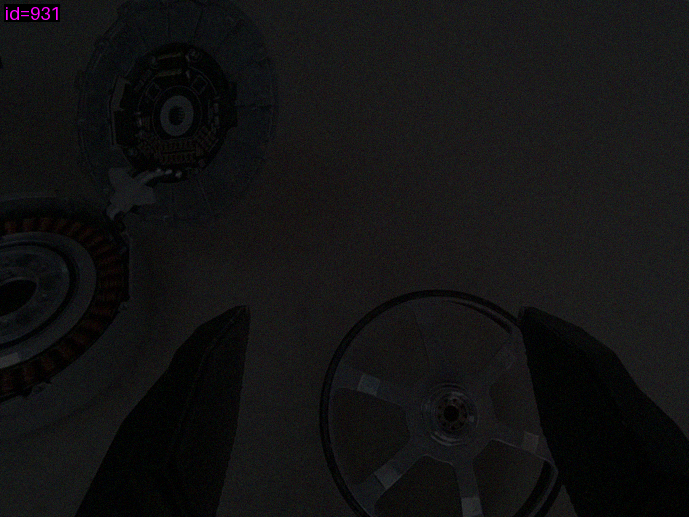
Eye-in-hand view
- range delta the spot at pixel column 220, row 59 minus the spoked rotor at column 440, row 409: 30 mm
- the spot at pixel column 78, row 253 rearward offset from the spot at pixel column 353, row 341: 23 mm
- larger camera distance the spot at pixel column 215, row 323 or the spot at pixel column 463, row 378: the spot at pixel column 463, row 378
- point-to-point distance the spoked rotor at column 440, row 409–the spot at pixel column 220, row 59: 147 mm
